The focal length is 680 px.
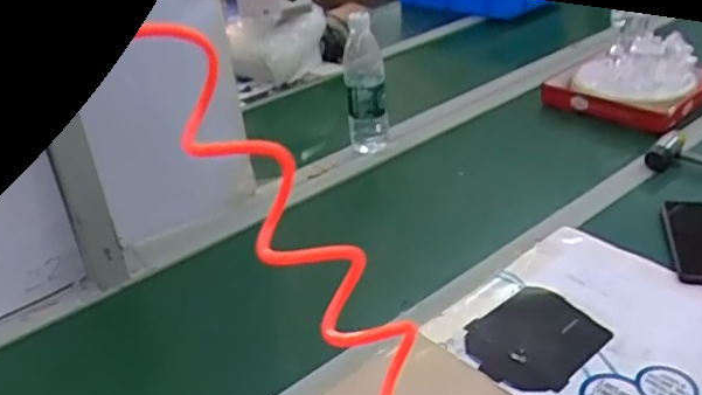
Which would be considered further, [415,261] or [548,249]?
[415,261]

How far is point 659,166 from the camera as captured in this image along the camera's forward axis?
0.977m

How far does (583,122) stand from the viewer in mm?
1228

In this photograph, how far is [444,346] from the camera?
2.386 ft

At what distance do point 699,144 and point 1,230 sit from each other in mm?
970

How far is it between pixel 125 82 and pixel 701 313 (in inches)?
38.13

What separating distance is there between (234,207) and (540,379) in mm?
533

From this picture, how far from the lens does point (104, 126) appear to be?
115.7 cm

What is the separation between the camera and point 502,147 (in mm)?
1117

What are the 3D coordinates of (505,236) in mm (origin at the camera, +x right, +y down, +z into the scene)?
(264, 67, 1157)

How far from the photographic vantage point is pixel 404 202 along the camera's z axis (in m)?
1.163

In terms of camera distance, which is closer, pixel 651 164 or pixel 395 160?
pixel 651 164

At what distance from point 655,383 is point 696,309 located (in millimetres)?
136

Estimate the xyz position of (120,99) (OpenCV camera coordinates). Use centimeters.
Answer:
(-40.0, -17.0, 117.9)

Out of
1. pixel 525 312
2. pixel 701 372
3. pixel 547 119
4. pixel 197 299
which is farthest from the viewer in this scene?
pixel 547 119

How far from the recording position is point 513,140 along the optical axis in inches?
44.46

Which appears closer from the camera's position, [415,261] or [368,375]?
[368,375]

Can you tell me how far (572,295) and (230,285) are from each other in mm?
422

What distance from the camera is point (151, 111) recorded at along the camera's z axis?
3.740ft

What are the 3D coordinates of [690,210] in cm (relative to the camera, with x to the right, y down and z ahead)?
(45.6, 1.8, 90.7)

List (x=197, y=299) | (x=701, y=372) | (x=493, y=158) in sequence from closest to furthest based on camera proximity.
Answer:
(x=701, y=372)
(x=197, y=299)
(x=493, y=158)

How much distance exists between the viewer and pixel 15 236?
0.838 m

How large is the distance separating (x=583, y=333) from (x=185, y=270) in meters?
0.491
